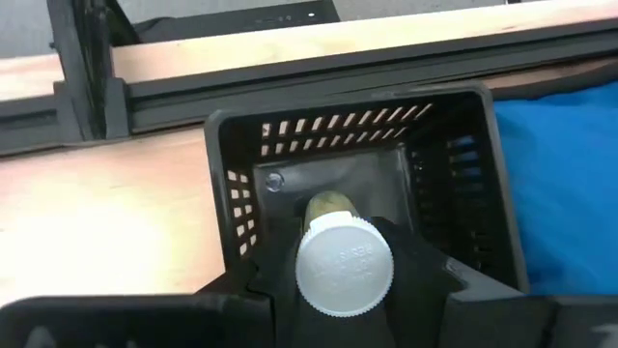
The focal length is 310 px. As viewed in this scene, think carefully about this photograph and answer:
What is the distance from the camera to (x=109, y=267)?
0.14 metres

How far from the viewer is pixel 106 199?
139 millimetres

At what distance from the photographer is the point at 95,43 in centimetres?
11.8

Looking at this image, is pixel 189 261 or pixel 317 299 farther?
pixel 189 261

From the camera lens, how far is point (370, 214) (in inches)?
6.22

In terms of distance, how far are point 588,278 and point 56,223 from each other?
0.696ft

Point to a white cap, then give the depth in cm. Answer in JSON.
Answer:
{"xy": [344, 266], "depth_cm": 8.0}

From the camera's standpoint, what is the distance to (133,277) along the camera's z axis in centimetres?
13.9

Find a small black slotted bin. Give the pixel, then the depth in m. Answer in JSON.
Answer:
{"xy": [367, 184], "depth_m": 0.159}

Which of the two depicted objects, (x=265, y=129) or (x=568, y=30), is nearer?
(x=265, y=129)

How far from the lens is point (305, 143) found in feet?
0.45

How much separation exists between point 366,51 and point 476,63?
58mm

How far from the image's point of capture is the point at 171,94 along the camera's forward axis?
0.427 feet

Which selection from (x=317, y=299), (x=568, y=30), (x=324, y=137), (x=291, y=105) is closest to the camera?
(x=317, y=299)

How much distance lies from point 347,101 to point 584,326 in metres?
0.09

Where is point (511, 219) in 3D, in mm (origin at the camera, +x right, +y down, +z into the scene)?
(74, 16, 115)

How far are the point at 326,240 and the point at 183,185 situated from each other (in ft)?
0.30

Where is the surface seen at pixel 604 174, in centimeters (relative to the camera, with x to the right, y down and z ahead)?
(11.7, -0.1, 12.3)

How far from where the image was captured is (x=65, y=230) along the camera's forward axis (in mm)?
135
